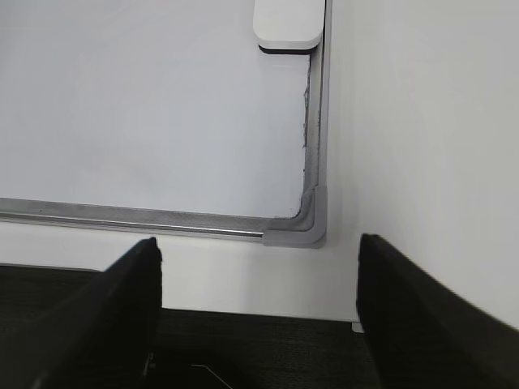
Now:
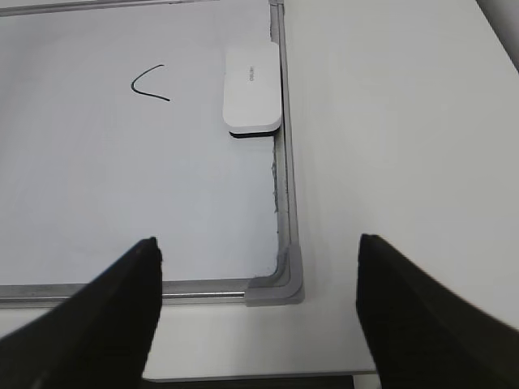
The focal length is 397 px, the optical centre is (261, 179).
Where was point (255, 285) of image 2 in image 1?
[275, 227]
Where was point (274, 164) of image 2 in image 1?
[307, 90]
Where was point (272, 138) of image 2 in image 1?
[307, 57]
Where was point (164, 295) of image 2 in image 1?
[178, 227]
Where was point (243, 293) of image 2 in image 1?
[262, 234]
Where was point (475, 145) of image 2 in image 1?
out of view
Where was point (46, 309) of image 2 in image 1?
[55, 227]
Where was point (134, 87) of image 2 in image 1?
out of view
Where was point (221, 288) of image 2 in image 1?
[239, 225]
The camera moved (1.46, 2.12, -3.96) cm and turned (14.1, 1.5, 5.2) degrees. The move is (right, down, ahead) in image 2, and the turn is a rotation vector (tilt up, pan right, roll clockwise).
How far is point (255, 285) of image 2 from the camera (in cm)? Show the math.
Match in image 1: (275, 227)
Lens distortion: small
With the camera's turn undone = (275, 227) rotated by (-14.1, -1.5, -5.2) degrees = (274, 330)
Disparity in y = 330 - 285 = 45 px
Pixels from centre = 330 - 179 = 151 px
Depth = (focal length · move down - pixels from centre · move ahead) / disparity = (397 · 2.12 - 151 · (-3.96)) / 45 = (841.64 - (-597.96)) / 45 = 1439.6 / 45 = 32.0 cm
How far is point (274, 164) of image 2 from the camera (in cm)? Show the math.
Match in image 1: (307, 90)
Lens distortion: small
With the camera's turn undone = (307, 90) rotated by (-14.1, -1.5, -5.2) degrees = (292, 186)
Disparity in y = 186 - 164 = 22 px
Pixels from centre = 186 - 179 = 7 px
Depth = (focal length · move down - pixels from centre · move ahead) / disparity = (397 · 2.12 - 7 · (-3.96)) / 22 = (841.64 - (-27.72)) / 22 = 869.36 / 22 = 39.5 cm
